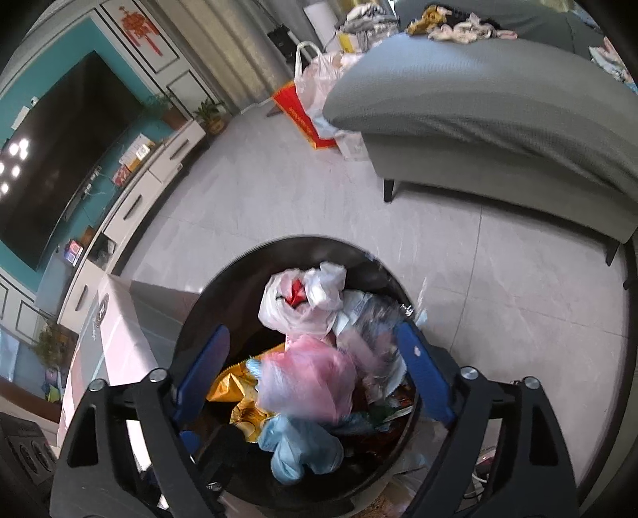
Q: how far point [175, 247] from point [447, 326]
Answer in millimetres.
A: Straight line: 1325 mm.
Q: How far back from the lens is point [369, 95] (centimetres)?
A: Estimated at 39.7 cm.
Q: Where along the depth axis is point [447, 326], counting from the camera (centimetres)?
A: Roughly 48.4 cm from the viewpoint.
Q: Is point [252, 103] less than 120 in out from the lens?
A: yes
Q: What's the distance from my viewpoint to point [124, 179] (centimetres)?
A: Close to 154.6 cm.
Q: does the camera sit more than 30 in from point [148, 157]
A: yes
